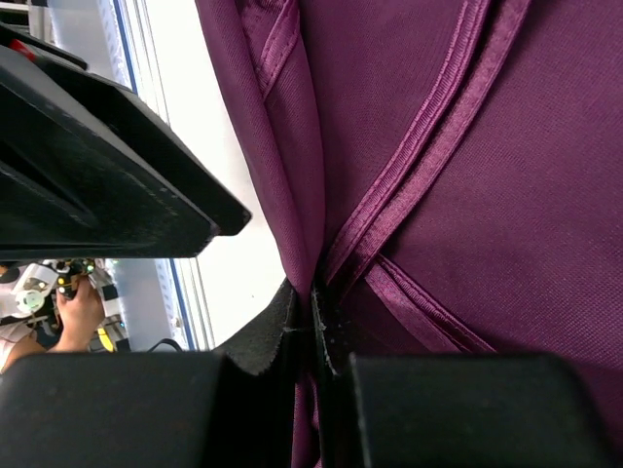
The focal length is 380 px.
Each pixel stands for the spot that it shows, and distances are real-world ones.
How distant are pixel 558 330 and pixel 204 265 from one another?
248 mm

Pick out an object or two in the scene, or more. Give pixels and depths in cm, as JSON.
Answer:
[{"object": "napkin", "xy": [467, 175], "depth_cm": 9.8}]

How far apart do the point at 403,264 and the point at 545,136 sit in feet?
0.181

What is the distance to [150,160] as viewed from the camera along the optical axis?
164 mm

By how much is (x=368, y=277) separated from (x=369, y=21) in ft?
0.265

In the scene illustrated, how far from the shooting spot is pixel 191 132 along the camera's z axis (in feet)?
0.840

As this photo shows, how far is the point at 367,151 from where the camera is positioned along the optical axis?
123 millimetres

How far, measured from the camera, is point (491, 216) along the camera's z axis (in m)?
0.096

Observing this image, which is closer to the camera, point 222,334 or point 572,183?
point 572,183

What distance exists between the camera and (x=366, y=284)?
13.5 cm

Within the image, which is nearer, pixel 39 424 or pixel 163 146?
pixel 39 424

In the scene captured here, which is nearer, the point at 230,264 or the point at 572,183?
the point at 572,183

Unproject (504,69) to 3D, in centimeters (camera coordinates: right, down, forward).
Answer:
(4.4, -3.7, 8.5)

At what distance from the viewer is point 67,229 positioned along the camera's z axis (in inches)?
4.52

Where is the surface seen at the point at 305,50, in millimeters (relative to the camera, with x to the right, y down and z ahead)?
(-2, -66, 135)

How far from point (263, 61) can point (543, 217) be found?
0.317 ft

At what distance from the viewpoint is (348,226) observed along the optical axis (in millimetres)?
131

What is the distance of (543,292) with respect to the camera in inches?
3.50
